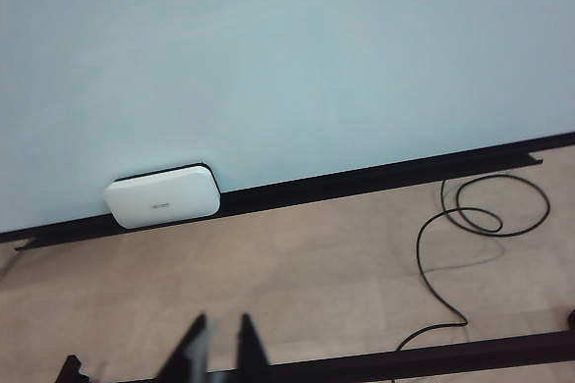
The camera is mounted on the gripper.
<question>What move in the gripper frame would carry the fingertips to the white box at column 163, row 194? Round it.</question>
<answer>Shift 4 in to the left, 9 in down and 13 in forward.</answer>
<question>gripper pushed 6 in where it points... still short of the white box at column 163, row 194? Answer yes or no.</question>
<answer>Yes.</answer>
